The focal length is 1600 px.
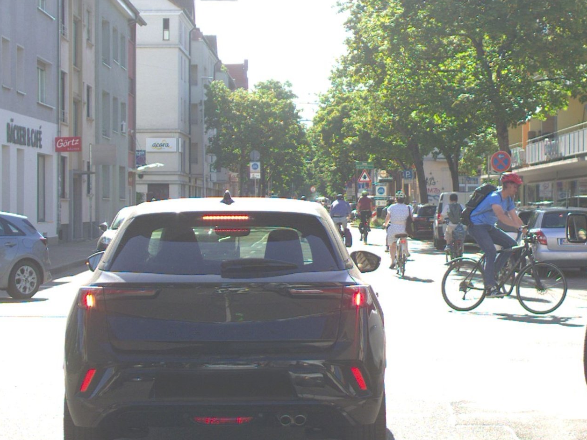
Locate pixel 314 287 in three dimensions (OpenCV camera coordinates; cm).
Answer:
(11, 35, 825)

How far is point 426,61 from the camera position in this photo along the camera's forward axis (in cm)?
4706

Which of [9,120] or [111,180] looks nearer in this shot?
[9,120]

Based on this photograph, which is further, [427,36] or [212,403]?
[427,36]

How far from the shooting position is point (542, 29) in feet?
133

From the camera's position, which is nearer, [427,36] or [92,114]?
[427,36]

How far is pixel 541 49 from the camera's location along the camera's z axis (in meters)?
41.3

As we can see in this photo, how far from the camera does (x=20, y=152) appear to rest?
143 feet

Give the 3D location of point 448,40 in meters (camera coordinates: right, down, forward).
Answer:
(4.15, -4.77, 42.90)

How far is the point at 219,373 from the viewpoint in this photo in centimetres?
822

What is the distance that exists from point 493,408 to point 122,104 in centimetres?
5463

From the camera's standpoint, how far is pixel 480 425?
10913 mm

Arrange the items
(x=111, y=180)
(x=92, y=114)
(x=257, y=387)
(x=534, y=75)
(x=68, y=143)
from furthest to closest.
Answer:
(x=111, y=180) → (x=92, y=114) → (x=68, y=143) → (x=534, y=75) → (x=257, y=387)

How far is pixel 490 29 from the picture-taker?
136ft

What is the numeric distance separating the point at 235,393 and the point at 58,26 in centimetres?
4183

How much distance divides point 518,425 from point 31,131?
1369 inches

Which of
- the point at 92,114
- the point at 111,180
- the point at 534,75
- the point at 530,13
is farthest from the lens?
the point at 111,180

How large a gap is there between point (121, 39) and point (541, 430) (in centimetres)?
5602

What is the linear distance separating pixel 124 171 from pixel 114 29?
6.25 metres

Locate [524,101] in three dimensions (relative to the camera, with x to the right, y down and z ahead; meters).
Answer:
(6.47, -3.30, 44.85)

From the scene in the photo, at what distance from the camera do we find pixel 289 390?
818cm

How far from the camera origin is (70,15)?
51.0m

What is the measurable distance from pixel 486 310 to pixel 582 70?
23.4 meters
